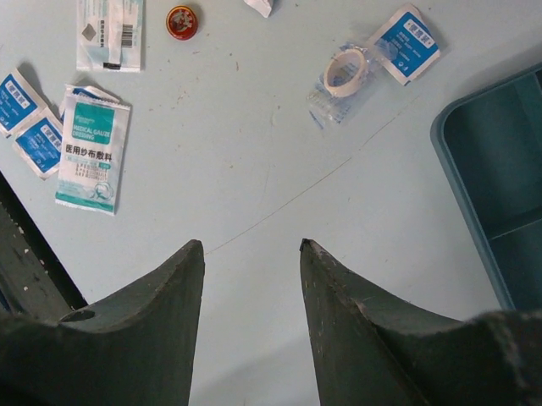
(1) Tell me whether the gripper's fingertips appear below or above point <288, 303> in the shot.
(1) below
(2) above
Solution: 2
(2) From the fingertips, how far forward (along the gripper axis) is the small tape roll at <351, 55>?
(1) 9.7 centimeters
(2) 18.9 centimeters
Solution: 2
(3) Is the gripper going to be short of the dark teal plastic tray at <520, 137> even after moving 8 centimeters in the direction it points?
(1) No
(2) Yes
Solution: 2
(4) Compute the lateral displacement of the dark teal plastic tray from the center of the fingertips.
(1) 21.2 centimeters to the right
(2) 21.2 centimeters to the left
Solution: 1
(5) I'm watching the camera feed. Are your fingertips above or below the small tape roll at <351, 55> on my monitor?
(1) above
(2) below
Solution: 2
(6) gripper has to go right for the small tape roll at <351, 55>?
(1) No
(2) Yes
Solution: 2
